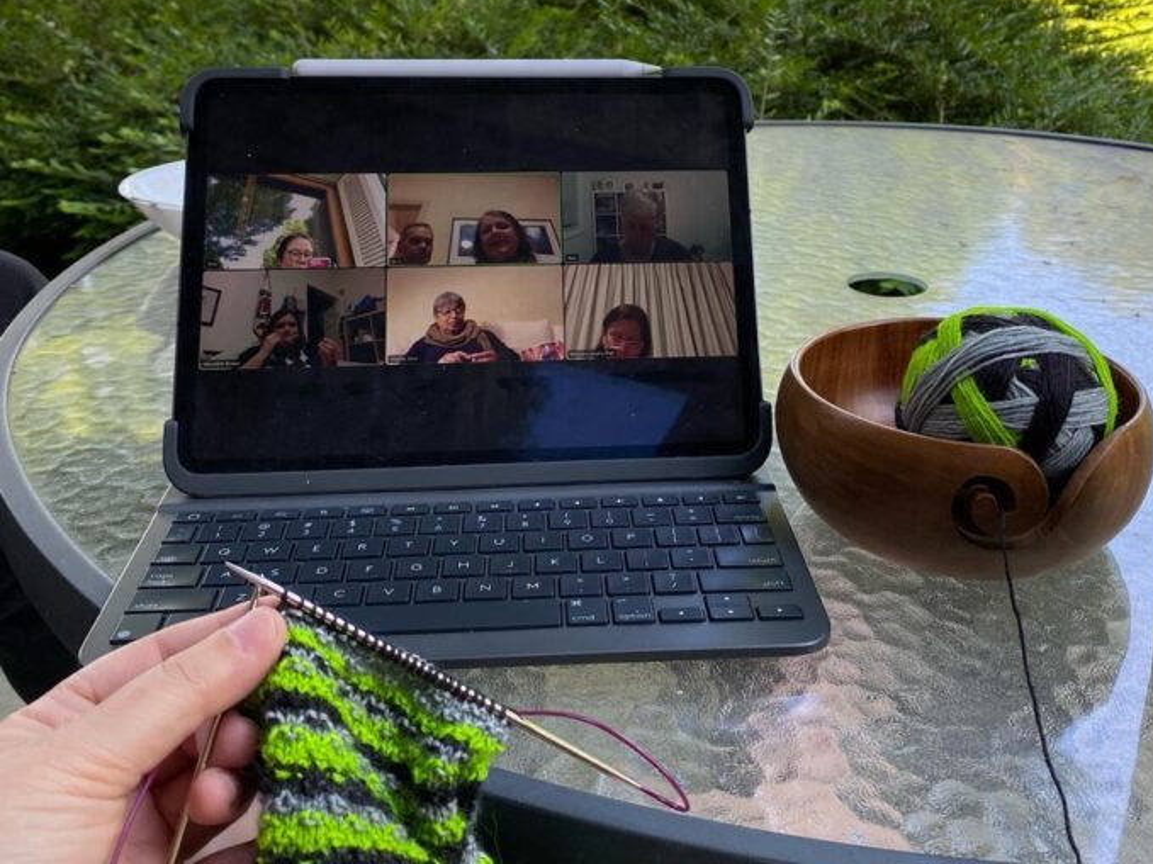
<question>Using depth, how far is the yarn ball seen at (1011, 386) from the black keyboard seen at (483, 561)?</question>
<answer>220 millimeters</answer>
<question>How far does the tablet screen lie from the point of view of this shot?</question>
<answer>787 millimeters</answer>
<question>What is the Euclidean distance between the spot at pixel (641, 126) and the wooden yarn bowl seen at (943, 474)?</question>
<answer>244 millimeters</answer>
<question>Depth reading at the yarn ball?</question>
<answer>656 millimeters</answer>
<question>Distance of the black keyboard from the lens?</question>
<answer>697 millimeters</answer>
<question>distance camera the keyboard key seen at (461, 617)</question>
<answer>662 millimeters</answer>
